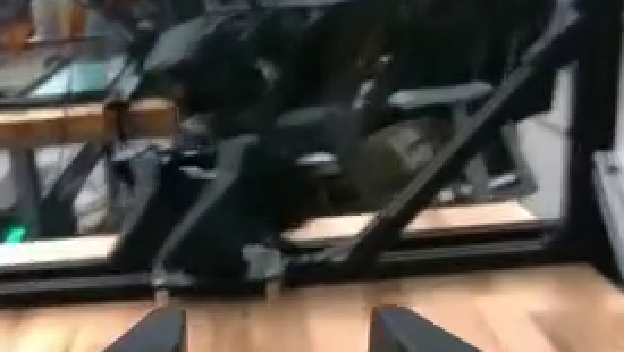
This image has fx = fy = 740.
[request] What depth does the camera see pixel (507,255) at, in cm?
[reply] 73.3 centimeters
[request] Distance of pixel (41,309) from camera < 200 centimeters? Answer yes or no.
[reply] yes
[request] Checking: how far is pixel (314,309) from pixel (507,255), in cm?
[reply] 20.1 centimeters
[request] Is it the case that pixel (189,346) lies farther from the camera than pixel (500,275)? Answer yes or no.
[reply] no
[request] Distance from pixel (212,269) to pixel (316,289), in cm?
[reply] 10.1 centimeters
